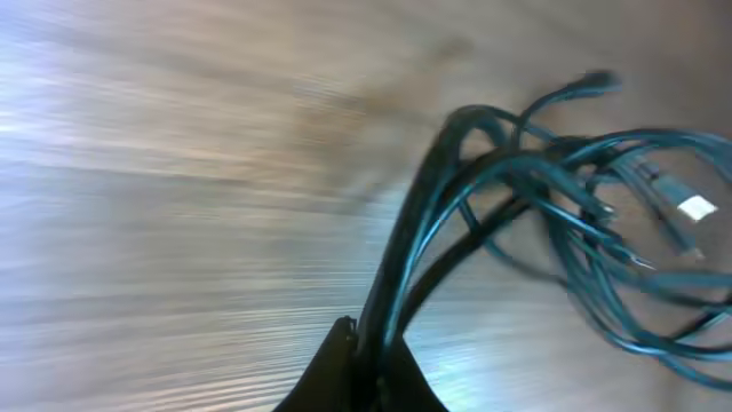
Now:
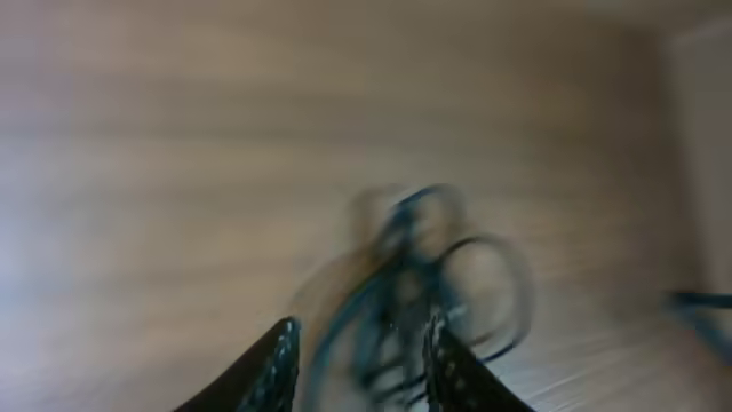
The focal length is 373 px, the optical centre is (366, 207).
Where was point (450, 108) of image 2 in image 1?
out of view
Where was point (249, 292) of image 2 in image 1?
[290, 128]
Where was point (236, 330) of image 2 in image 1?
[263, 169]
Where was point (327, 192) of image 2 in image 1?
[412, 34]
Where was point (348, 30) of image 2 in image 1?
out of view
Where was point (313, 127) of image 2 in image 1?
out of view
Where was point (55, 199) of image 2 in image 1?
out of view
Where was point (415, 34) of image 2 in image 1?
out of view
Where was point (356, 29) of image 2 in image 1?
out of view
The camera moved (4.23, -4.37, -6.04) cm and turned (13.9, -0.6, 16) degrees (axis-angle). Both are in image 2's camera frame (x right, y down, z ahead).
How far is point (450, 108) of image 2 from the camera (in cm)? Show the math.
In image 1: out of view, so can't triangulate
Estimated depth ≈ 40.0 cm
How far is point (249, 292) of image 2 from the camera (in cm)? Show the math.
In image 1: (290, 128)
Lens distortion: small
Corrected for the turn = (290, 128) rotated by (-13.9, 0.6, -16) degrees = (289, 242)
Shift in y = 242 - 292 = -50 px
Pixels from centre = 242 - 207 = 35 px
Depth = (focal length * move down - pixels from centre * move ahead) / shift = (373 * (-4.37) - 35 * (-6.04)) / (-50) = (-1630.01 - (-211.4)) / (-50) = -1418.61 / (-50) = 28.4 cm
